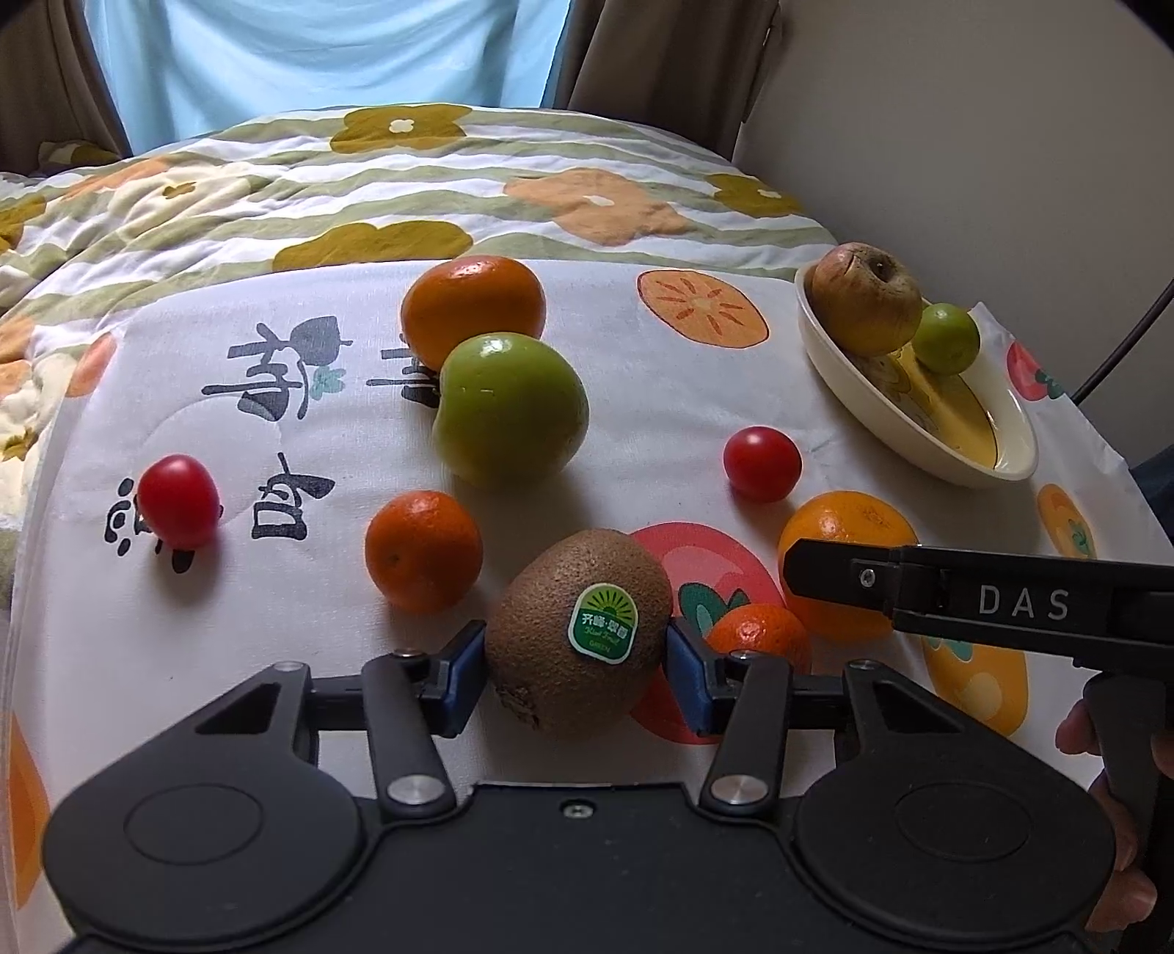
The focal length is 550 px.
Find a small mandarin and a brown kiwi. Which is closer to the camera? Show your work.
Small mandarin: pixel (425, 550), depth ≈ 15.5 cm
Brown kiwi: pixel (581, 627), depth ≈ 13.2 cm
Comparison: 13.2 < 15.5
Answer: brown kiwi
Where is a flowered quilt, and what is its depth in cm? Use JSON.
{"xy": [366, 185], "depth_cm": 70.9}
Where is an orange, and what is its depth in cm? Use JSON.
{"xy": [473, 301], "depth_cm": 20.4}
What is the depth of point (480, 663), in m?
0.135
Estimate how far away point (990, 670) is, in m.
0.203
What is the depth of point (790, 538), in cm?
18.7
